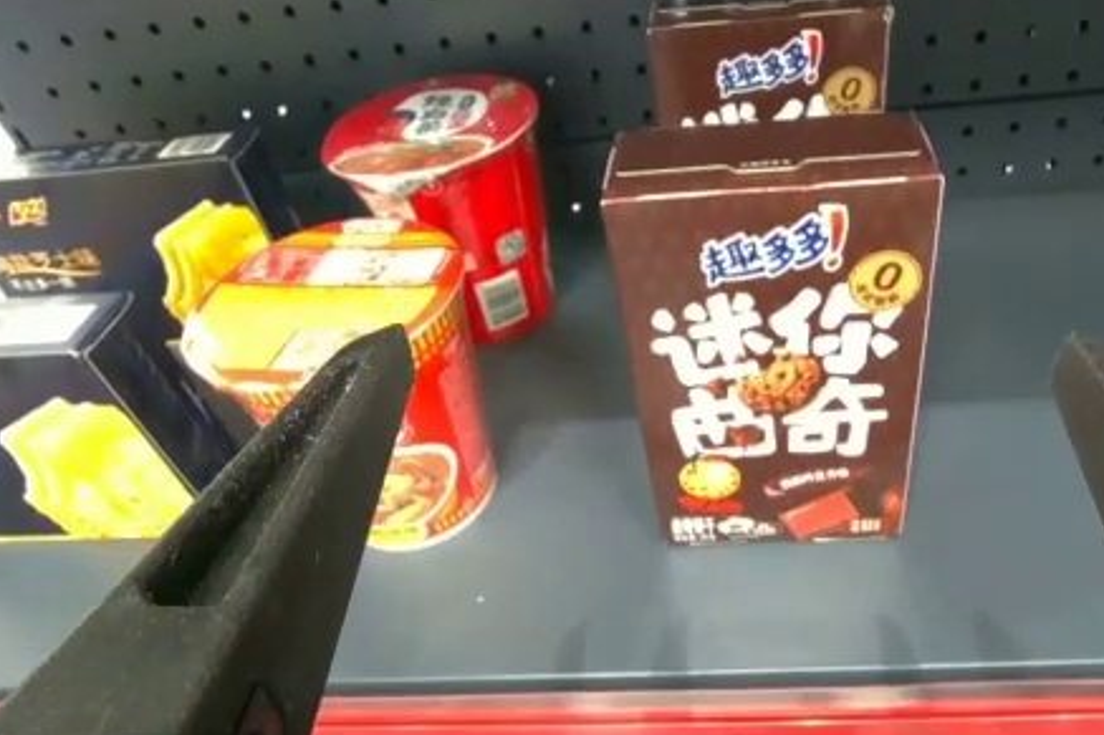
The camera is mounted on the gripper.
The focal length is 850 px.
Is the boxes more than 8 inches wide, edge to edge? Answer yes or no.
No.

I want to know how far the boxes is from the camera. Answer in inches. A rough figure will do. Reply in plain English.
Along the camera's viewing axis, the boxes is 10 inches out.

